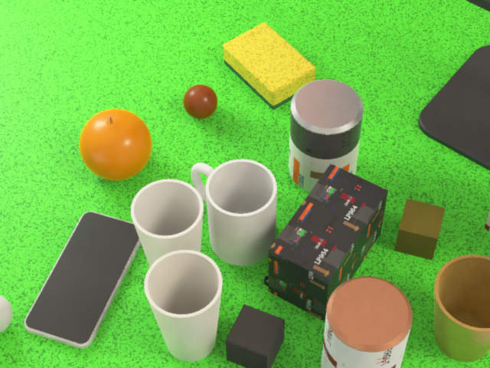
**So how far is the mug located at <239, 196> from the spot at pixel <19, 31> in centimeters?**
approx. 39.7 centimeters

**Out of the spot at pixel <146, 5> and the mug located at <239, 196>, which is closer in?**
the mug located at <239, 196>

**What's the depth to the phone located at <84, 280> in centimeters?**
approx. 95.0 centimeters

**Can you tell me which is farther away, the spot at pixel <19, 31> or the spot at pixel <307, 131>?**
the spot at pixel <19, 31>

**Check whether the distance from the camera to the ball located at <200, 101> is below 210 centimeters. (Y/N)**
Y

